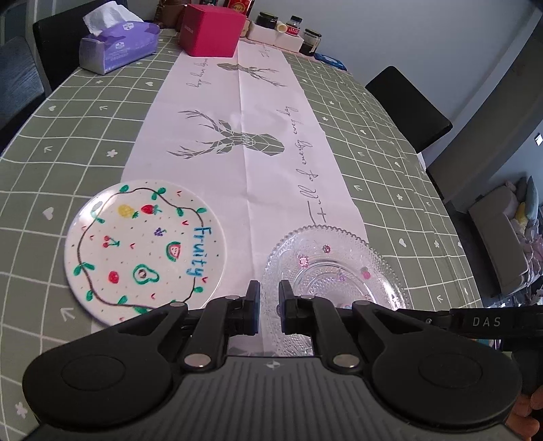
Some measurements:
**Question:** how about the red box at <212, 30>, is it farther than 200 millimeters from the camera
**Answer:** yes

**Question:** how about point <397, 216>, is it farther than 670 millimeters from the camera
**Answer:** no

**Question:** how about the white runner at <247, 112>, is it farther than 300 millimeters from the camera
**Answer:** yes

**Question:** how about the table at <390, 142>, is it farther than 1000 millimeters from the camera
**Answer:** no

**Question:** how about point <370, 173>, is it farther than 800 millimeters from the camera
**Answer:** no

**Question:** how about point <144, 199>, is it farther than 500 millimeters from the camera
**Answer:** no

